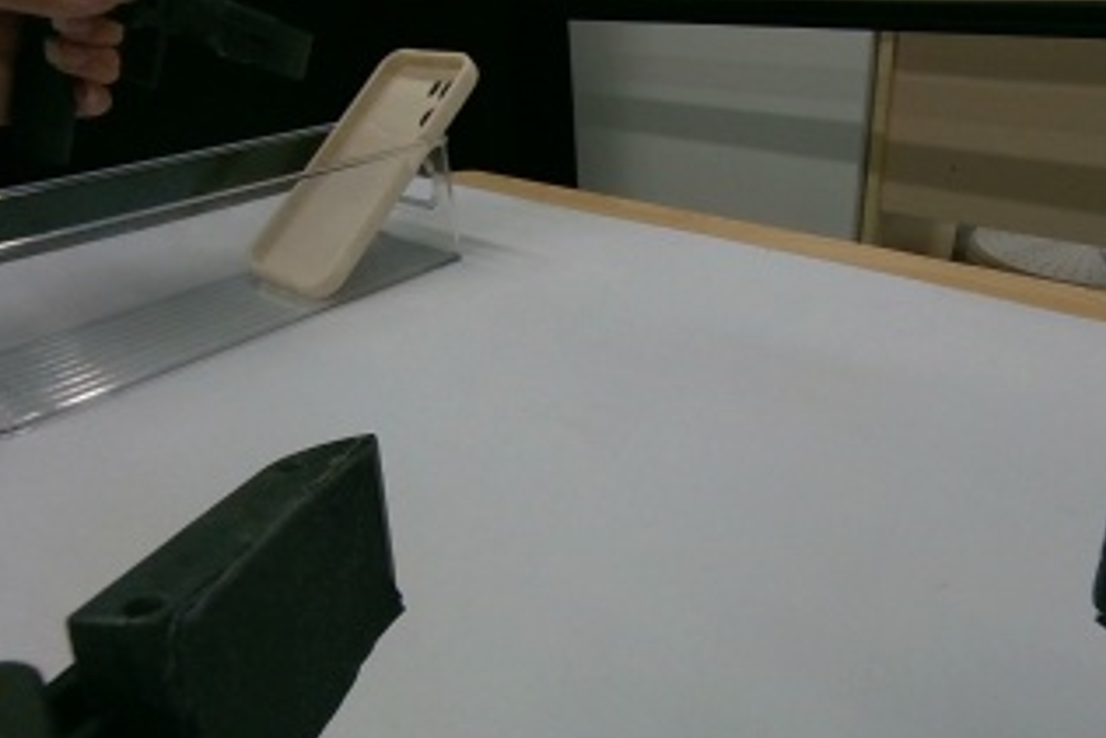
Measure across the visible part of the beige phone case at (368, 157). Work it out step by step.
Actual size ≈ 17.0 cm
Endpoints: (284, 285), (439, 52)
Size in pixels = √((439 − 284)² + (285 − 52)²) = 280 px
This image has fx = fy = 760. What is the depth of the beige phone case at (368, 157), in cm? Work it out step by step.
Depth = focal length × actual size ÷ size in pixels = 760 × 17.0 ÷ 280 = 46.1 cm
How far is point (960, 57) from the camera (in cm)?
129.2
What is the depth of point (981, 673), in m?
0.199
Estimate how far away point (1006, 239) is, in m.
1.835
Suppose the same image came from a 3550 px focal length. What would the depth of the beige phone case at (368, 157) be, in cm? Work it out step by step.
Depth = focal length × actual size ÷ size in pixels = 3550 × 17.0 ÷ 280 = 215.5 cm
